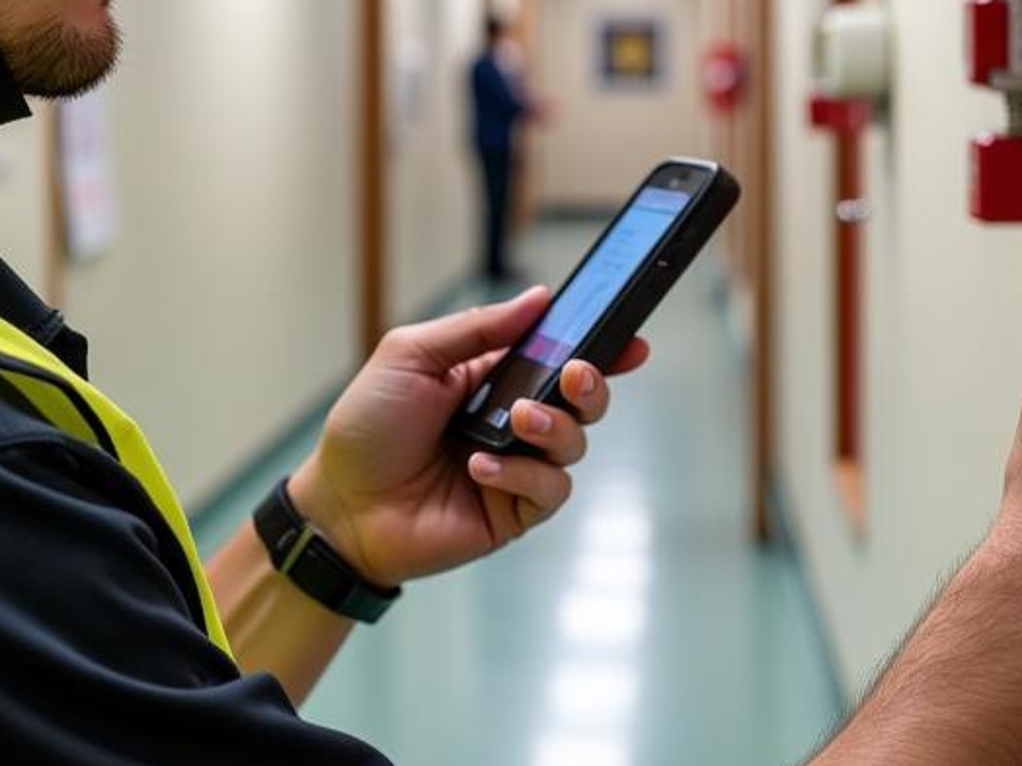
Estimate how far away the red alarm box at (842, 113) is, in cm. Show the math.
Endpoints: (806, 107), (871, 118)
Physical span: about 14.0 cm
Apparent span = sqrt((871 - 806)^2 + (118 - 107)^2) = 66 px
Focal length: about 2030 px
Distance = focal length * physical span / apparent span = 2030 * 14.0 / 66 = 430.6 cm
